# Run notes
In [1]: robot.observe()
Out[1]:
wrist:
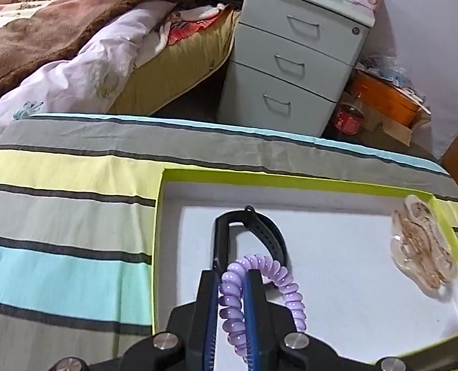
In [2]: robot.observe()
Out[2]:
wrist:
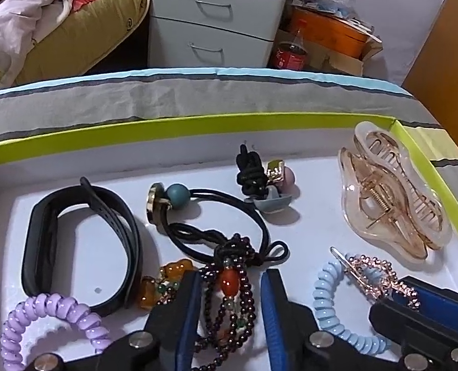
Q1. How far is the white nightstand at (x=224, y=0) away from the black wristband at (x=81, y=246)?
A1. 0.84 m

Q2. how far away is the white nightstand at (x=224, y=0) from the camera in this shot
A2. 0.78 m

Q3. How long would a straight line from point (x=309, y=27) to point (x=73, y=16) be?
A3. 0.77 m

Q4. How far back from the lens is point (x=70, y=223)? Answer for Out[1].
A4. 0.22 m

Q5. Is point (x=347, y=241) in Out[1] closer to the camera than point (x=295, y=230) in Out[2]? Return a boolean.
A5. false

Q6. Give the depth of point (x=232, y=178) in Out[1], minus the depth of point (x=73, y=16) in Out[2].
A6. -0.33 m

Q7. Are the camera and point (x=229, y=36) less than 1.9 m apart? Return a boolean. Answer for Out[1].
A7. true

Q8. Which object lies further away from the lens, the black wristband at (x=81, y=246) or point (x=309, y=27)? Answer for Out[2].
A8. point (x=309, y=27)

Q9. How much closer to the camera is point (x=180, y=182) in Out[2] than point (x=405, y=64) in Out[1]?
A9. 0.98 m

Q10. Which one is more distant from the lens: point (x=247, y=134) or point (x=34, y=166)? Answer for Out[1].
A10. point (x=247, y=134)

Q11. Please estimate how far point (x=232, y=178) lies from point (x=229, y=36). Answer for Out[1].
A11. 0.84 m

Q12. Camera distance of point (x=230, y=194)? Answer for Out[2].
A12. 0.18 m

